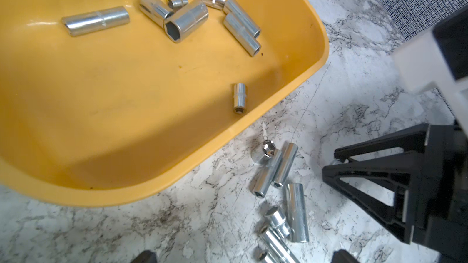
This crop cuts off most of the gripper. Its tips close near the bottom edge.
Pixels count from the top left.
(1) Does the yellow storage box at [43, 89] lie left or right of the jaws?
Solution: My answer: left.
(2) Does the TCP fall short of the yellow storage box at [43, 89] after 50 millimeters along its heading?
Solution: Yes.
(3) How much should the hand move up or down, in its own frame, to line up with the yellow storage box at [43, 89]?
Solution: Move 62 millimeters up.
